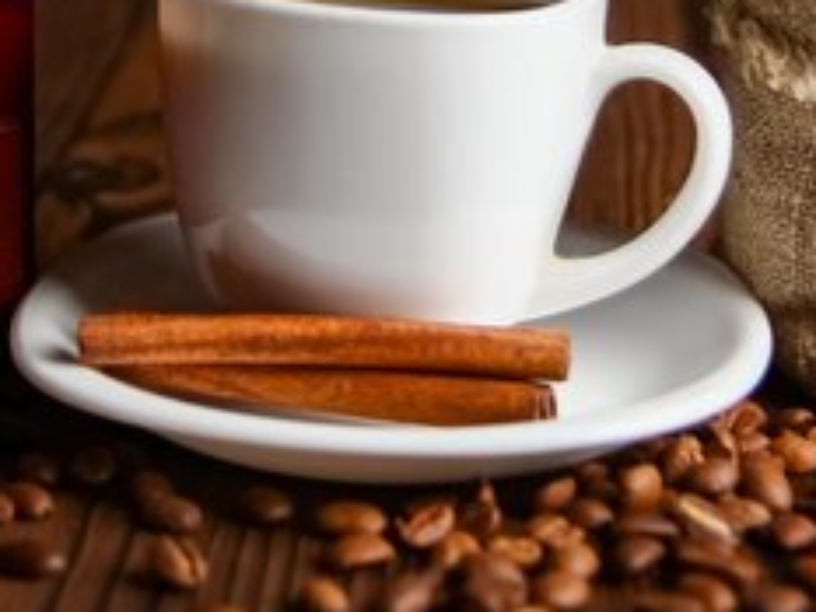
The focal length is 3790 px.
From where the picture was taken, the white coffee cup is about 0.74 metres away.
Relative to the camera, the white saucer sits at a depth of 0.75 metres.
From the lens, the surface at <253, 225> is about 0.75 metres away.
